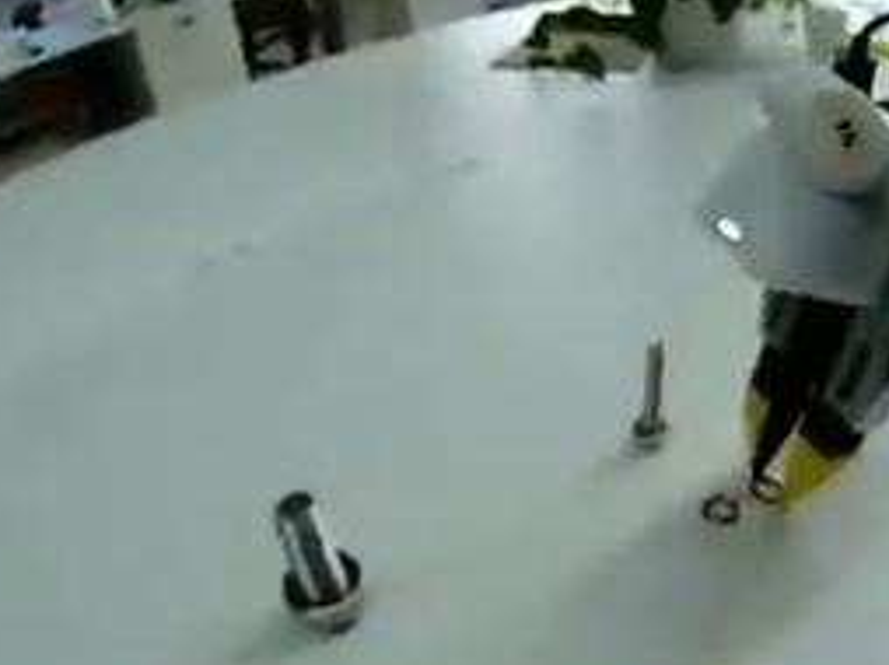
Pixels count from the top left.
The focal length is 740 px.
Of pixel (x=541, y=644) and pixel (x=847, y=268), pixel (x=847, y=268) is higher.
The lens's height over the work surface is 27 centimeters.
